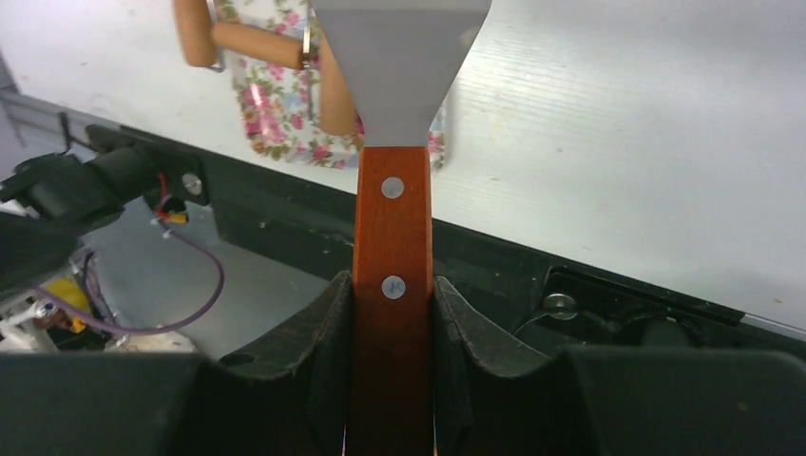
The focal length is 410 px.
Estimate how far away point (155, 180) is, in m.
0.527
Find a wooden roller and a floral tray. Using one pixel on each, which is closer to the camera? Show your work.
Wooden roller: pixel (194, 47), depth ≈ 37.3 cm
Floral tray: pixel (286, 138), depth ≈ 42.1 cm
Comparison: 37.3 < 42.1
Closer to the camera: wooden roller
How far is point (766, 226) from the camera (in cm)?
28.0
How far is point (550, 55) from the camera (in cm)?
28.2
